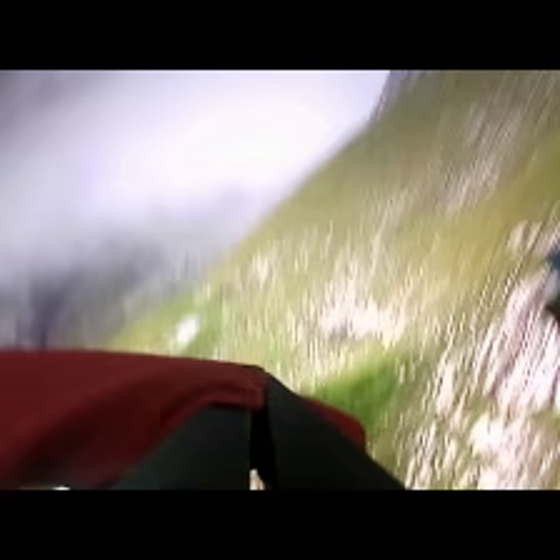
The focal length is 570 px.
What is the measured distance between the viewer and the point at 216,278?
1.994 ft

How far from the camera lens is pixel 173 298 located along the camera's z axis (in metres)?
0.612

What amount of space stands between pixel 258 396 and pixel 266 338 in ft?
1.423

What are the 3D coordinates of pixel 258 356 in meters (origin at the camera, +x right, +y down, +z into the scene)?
(0.016, 0.045, 0.577)

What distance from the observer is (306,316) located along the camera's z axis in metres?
0.579

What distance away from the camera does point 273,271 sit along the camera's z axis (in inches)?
23.52

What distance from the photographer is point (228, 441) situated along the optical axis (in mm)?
117

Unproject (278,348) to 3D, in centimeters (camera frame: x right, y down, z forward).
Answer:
(3.6, 3.8, 57.5)

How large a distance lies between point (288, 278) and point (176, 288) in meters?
0.121

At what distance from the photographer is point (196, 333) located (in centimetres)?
59.5

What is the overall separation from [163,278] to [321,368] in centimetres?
19.6

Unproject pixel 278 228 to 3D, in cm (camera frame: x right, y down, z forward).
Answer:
(3.8, -8.8, 60.9)

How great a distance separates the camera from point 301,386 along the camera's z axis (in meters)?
0.560

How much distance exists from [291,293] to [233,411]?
18.05 inches

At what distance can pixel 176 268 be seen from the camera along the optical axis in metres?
0.620

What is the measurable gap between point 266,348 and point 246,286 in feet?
0.232

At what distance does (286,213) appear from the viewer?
61.2 cm

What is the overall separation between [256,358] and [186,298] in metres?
0.101
